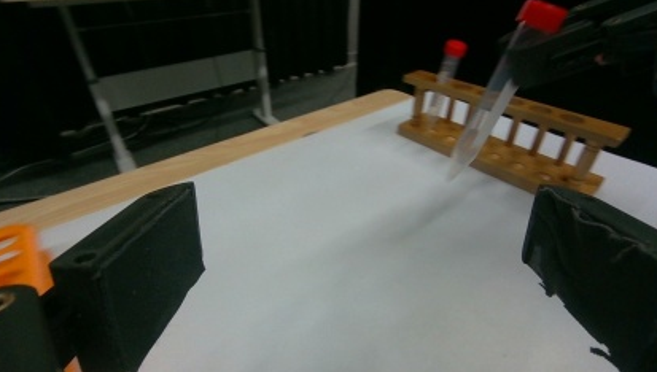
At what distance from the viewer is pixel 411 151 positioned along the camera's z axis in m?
0.455

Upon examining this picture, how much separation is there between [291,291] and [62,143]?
5.120ft

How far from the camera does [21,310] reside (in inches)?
1.95

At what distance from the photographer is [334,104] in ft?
7.107

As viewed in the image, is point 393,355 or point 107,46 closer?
point 393,355

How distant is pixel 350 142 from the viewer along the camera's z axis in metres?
0.478

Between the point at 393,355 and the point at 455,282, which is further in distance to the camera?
the point at 455,282

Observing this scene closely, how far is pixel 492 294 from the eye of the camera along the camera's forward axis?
10.71 inches

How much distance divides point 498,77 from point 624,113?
0.853 m

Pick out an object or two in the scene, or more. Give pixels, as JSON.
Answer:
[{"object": "wooden rack", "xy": [517, 139]}]

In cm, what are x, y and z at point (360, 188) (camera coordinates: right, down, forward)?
(3.6, 0.3, 39.0)

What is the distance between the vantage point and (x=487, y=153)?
0.422 metres

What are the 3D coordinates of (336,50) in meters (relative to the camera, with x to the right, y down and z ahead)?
(0.060, -1.014, 2.568)

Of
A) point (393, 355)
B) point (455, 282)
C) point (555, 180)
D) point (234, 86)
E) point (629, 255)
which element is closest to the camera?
point (629, 255)

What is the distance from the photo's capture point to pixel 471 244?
0.318 meters

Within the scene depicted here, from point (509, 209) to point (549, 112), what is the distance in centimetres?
11.1

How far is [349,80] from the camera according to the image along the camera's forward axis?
8.243ft

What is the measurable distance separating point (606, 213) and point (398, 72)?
1.422 metres
